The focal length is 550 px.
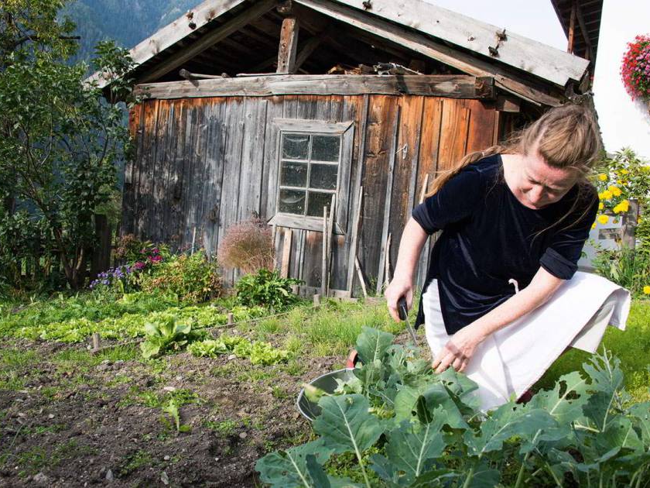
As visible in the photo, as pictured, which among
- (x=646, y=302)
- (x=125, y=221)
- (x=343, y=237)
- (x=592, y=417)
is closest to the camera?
(x=592, y=417)

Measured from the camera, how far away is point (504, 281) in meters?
2.59

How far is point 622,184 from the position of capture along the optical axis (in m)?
6.51

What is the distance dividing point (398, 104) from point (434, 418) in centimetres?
551

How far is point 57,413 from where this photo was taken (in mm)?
2891

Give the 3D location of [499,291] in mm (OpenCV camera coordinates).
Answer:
(814, 222, 2595)

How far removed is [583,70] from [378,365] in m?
4.21

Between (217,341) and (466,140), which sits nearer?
(217,341)

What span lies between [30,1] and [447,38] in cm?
799

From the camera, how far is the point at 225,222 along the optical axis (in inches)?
299

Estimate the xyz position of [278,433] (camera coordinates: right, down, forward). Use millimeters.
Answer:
(-219, 883, 2567)

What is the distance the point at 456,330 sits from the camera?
2627mm

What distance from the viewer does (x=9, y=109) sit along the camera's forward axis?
692 centimetres

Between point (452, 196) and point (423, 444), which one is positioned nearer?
point (423, 444)

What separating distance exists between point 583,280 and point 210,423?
1886mm

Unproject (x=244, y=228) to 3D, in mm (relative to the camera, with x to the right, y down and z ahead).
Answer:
(-1048, -197, 7170)

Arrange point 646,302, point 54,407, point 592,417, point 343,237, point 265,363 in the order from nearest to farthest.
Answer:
point 592,417, point 54,407, point 265,363, point 646,302, point 343,237

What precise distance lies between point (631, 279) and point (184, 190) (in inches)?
227

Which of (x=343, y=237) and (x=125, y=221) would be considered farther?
(x=125, y=221)

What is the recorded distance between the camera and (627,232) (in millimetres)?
6366

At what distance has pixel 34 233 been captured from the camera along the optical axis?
24.3 ft

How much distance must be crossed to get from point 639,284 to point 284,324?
13.2ft

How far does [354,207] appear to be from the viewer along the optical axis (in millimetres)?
6770
